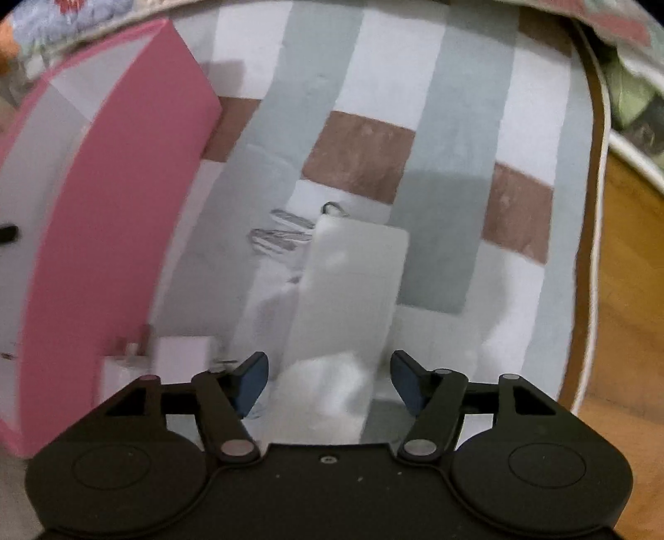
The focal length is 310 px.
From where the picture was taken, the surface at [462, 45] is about 17.9 cm away.
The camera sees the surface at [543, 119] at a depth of 18.2 cm.
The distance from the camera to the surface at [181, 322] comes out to 20.5 cm.
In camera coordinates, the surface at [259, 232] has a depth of 20.7 cm.
